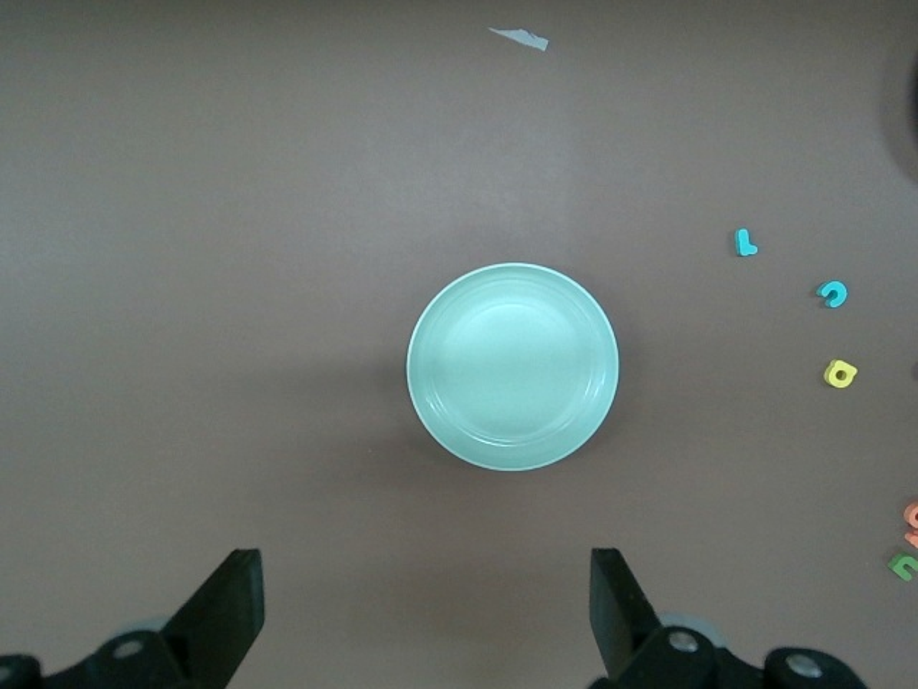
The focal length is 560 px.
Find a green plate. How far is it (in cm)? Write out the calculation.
Pixel: (511, 350)
Opposite edges: (406, 366), (617, 366)
Size in pixels = 617 − 406 = 211 px
Physical size ≈ 19.8 cm
Distance = focal length × physical size ÷ size in pixels = 560 × 19.8 ÷ 211 = 52.5 cm
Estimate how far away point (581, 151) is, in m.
0.52
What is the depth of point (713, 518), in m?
0.57
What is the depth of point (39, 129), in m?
0.51
